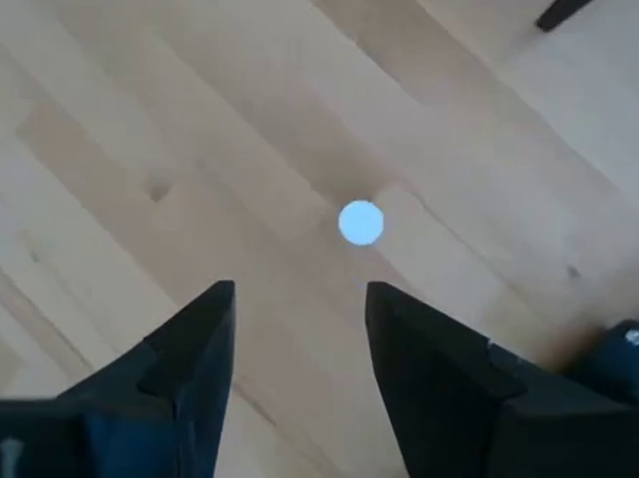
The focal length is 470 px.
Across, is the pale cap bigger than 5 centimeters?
no
